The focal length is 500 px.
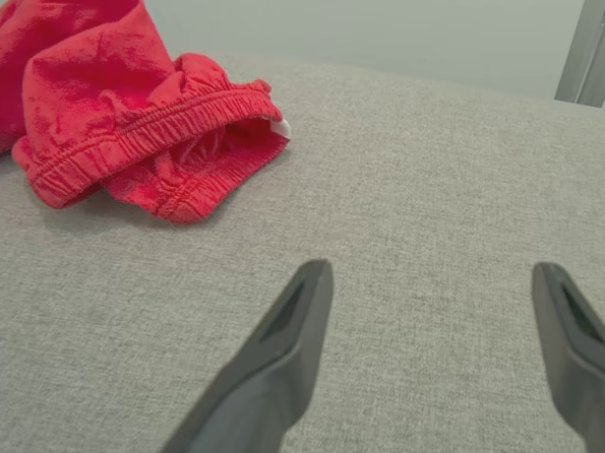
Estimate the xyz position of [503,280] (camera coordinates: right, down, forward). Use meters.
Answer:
(0.096, 0.026, 0.224)

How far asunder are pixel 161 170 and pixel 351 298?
10.8cm

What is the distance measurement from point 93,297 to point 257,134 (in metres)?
0.129

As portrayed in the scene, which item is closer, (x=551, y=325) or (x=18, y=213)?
(x=551, y=325)

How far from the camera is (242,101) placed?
0.274 metres

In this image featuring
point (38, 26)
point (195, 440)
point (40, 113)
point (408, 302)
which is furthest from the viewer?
point (38, 26)

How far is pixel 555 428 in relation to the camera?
6.62 inches

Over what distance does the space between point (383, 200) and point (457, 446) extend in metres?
0.143

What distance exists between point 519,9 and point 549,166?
459 mm

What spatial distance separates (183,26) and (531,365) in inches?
30.64

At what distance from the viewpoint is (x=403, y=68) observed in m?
0.752

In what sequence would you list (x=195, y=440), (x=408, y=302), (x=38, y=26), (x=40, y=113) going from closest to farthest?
(x=195, y=440), (x=408, y=302), (x=40, y=113), (x=38, y=26)

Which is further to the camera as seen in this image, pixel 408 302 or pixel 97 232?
pixel 97 232

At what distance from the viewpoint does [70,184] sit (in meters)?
0.247

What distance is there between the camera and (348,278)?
231 millimetres

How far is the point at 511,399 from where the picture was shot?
17.8 centimetres

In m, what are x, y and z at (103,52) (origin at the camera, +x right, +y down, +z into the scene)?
(-0.091, -0.081, 0.260)

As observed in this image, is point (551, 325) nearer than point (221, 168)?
Yes

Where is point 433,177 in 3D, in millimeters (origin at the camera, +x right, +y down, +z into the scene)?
(79, -30, 293)

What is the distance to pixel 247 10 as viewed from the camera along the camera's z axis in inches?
30.61

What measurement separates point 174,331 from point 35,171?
99 millimetres

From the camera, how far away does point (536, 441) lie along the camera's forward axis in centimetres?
16.6

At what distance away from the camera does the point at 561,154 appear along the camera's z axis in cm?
31.5
